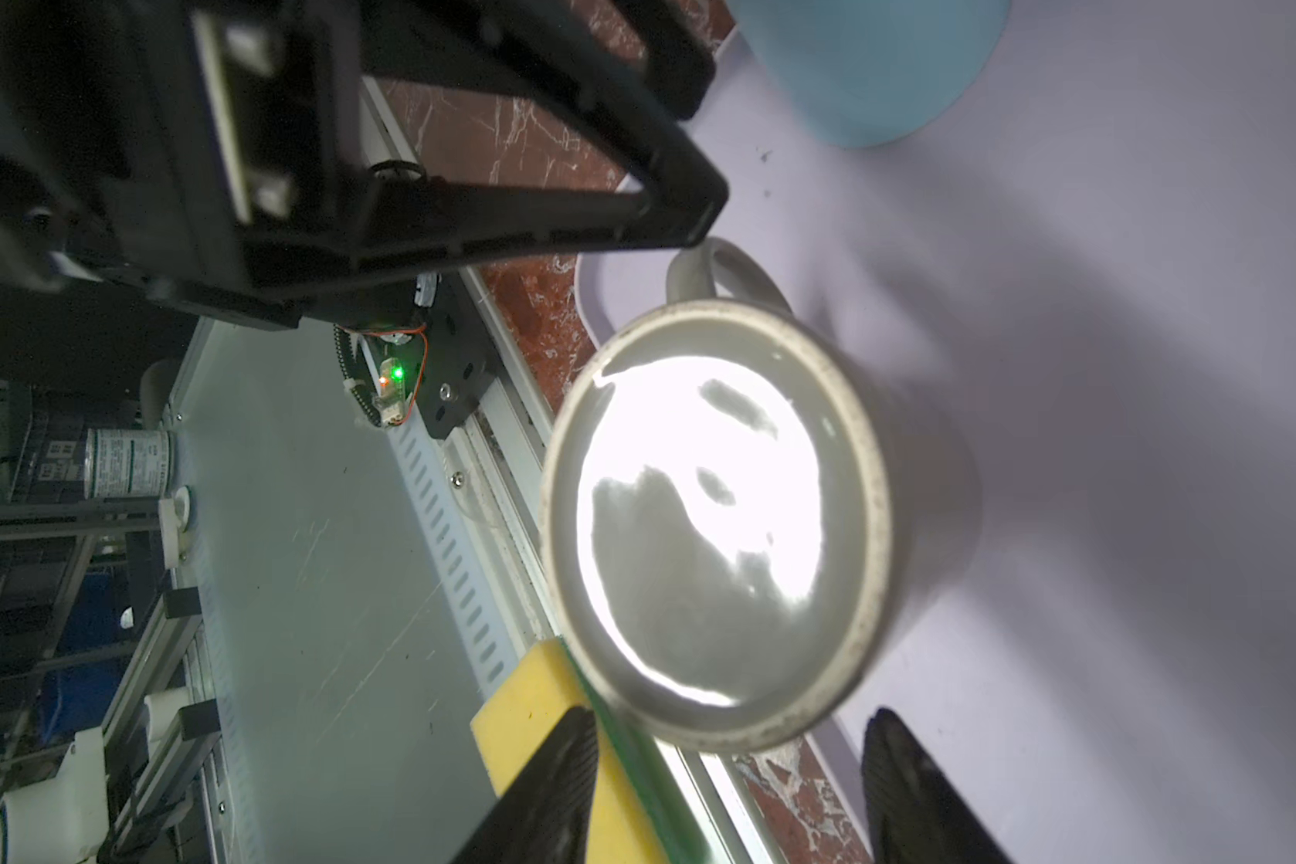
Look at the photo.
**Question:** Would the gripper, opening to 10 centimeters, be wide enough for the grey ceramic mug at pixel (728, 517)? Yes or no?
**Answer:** Yes

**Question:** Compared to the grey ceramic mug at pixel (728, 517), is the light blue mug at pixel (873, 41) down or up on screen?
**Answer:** up

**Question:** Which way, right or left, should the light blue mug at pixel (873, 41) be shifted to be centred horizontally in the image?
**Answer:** left

